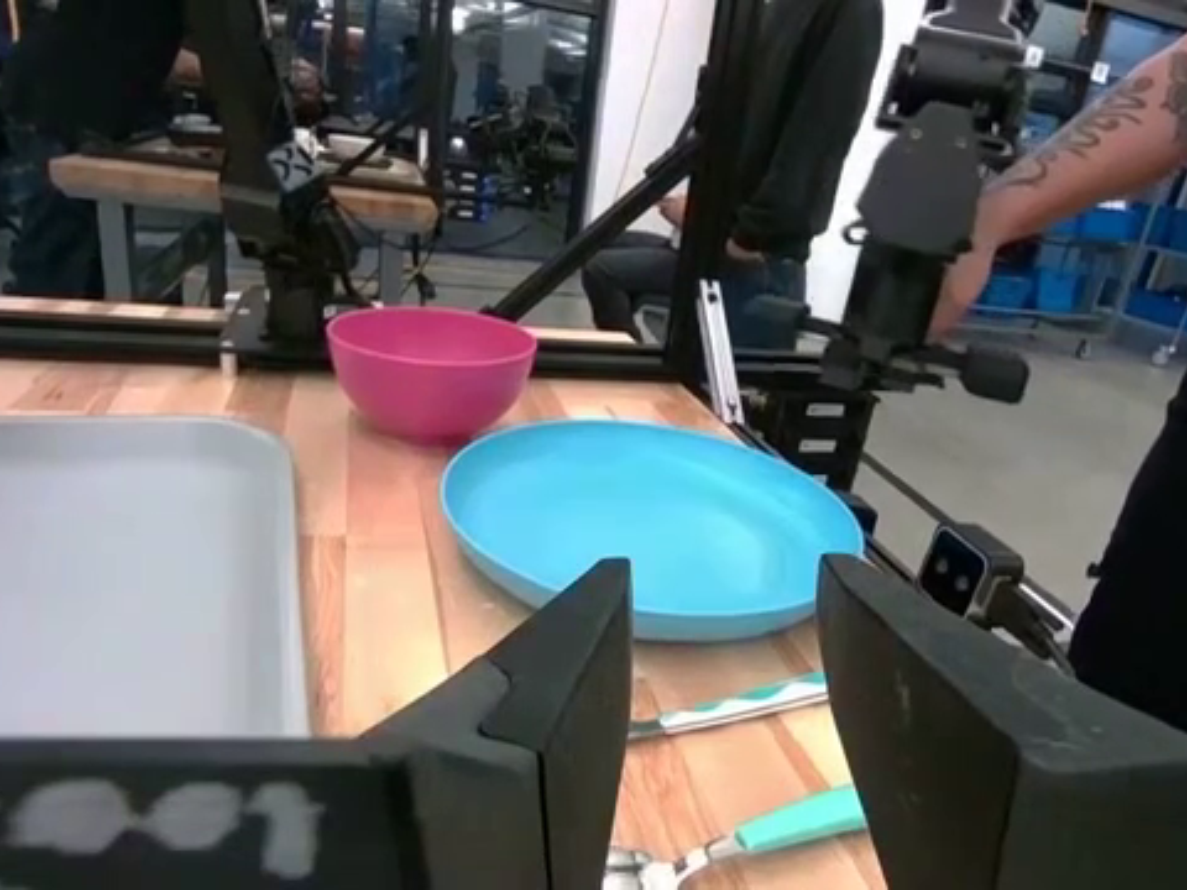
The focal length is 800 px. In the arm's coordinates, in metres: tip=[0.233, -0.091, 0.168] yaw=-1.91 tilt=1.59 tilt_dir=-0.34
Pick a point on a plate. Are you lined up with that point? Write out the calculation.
Plate: pixel (570, 493)
Where the gripper would land if lowered straight down: below the picture
Offset right in the picture: about -0.048 m
Offset up in the picture: about 0.404 m
Picture right, in the arm's axes = (cos(yaw), sin(yaw)) = (cos(-1.91), sin(-1.91)) = (-0.333, -0.943)
Picture up, in the arm's axes = (-sin(yaw), cos(yaw)) = (0.943, -0.333)
Move = offset right * picture right + offset up * picture up = -0.048 * (-0.333, -0.943) + 0.404 * (0.943, -0.333) = (0.397, -0.089) m
Goal = tip + move = (0.233, -0.091) + (0.397, -0.089) = (0.630, -0.180) m
Length of the move = sqrt(0.397^2 + (-0.089)^2) = 0.407 m
Lined up (within 0.02 m)? 0.407 >= 0.02, so no
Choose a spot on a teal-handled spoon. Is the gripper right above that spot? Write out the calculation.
Teal-handled spoon: pixel (822, 817)
Where the gripper would land if lowered straight down: below the picture
Offset right in the picture: about 0.080 m
Offset up in the picture: about 0.151 m
Picture right, in the arm's axes = (cos(yaw), sin(yaw)) = (cos(-1.91), sin(-1.91)) = (-0.333, -0.943)
Picture up, in the arm's axes = (-sin(yaw), cos(yaw)) = (0.943, -0.333)
Move = offset right * picture right + offset up * picture up = 0.080 * (-0.333, -0.943) + 0.151 * (0.943, -0.333) = (0.116, -0.126) m
Goal = tip + move = (0.233, -0.091) + (0.116, -0.126) = (0.349, -0.217) m
Length of the move = sqrt(0.116^2 + (-0.126)^2) = 0.171 m
Lined up (within 0.02 m)? 0.171 >= 0.02, so no
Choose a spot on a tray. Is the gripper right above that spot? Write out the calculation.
Tray: pixel (80, 542)
Where the gripper would land if lowered straight down: below the picture
Offset right in the picture: about -0.286 m
Offset up in the picture: about 0.272 m
Picture right, in the arm's axes = (cos(yaw), sin(yaw)) = (cos(-1.91), sin(-1.91)) = (-0.333, -0.943)
Picture up, in the arm's axes = (-sin(yaw), cos(yaw)) = (0.943, -0.333)
Move = offset right * picture right + offset up * picture up = -0.286 * (-0.333, -0.943) + 0.272 * (0.943, -0.333) = (0.352, 0.179) m
Goal = tip + move = (0.233, -0.091) + (0.352, 0.179) = (0.585, 0.088) m
Length of the move = sqrt(0.352^2 + 0.179^2) = 0.395 m
Lined up (within 0.02 m)? 0.395 >= 0.02, so no
